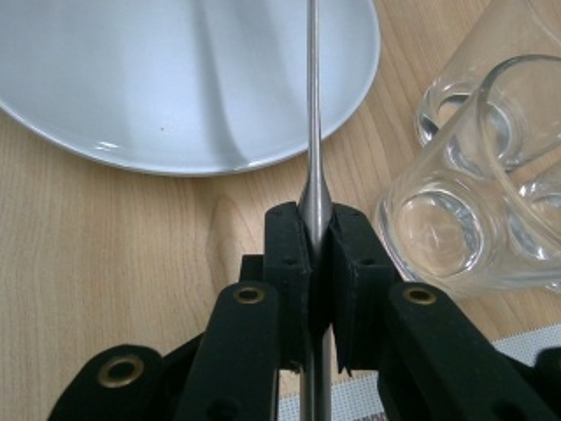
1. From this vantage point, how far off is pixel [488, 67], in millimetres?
Somewhere near 160 mm.
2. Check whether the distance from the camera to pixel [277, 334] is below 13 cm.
yes
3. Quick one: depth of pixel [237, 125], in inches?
Somewhere near 7.0 in.
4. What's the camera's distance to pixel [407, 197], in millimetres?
Estimated at 167 mm.
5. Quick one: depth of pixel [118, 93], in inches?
Roughly 6.9 in from the viewpoint.
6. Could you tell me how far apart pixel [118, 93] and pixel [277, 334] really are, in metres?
Around 0.156 m, point to point.
